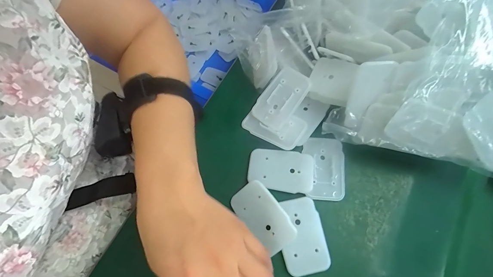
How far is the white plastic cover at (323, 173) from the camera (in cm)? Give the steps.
Opposite edges: (323, 138), (323, 200)
True size ~ 6.8 cm
Apparent size = 200 - 138 = 62 px
Focal length ~ 260 px
Depth = focal length * true size / apparent size = 260 * 6.8 / 62 = 28.5 cm
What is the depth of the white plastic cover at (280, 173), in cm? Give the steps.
Opposite edges: (248, 167), (313, 174)
True size ~ 7.1 cm
Apparent size = sqrt((313 - 248)**2 + (174 - 167)**2) = 65 px
Depth = focal length * true size / apparent size = 260 * 7.1 / 65 = 28.4 cm
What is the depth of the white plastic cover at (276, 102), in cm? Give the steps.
Opposite edges: (300, 73), (262, 123)
True size ~ 7.1 cm
Apparent size = sqrt((300 - 262)**2 + (123 - 73)**2) = 63 px
Depth = focal length * true size / apparent size = 260 * 7.1 / 63 = 29.3 cm
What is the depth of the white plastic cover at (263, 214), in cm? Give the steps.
Opposite edges: (241, 189), (287, 245)
True size ~ 7.3 cm
Apparent size = sqrt((287 - 241)**2 + (245 - 189)**2) = 72 px
Depth = focal length * true size / apparent size = 260 * 7.3 / 72 = 26.4 cm
